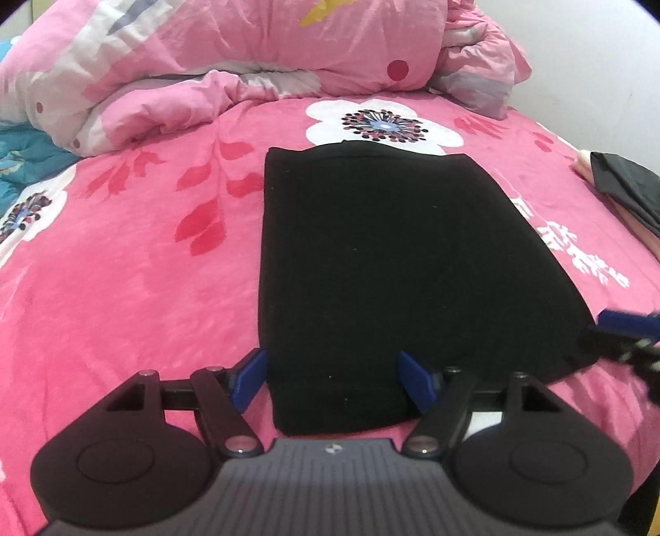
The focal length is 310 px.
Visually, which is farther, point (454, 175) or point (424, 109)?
point (424, 109)

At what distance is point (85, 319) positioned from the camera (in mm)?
177

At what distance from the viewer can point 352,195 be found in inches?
9.92

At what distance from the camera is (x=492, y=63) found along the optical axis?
0.422 meters

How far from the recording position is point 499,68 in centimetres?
42.3

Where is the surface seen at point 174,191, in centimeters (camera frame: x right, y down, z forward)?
(-16.7, -9.7, 28.9)

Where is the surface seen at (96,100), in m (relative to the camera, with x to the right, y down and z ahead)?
(-0.356, -0.276, 0.301)

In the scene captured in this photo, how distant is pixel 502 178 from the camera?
1.095 feet

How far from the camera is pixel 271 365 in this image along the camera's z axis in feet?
0.502

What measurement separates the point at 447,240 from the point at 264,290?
0.450ft

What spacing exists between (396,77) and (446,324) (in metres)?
0.515

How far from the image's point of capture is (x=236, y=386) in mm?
101

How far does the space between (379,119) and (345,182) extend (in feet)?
0.781

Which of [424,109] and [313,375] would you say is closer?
[313,375]

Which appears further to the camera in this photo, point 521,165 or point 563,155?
point 563,155

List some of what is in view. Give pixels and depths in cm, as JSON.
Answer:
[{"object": "pink bedsheet", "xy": [124, 289], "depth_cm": 19.9}]

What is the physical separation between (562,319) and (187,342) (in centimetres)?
25.0

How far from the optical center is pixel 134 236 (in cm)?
24.1
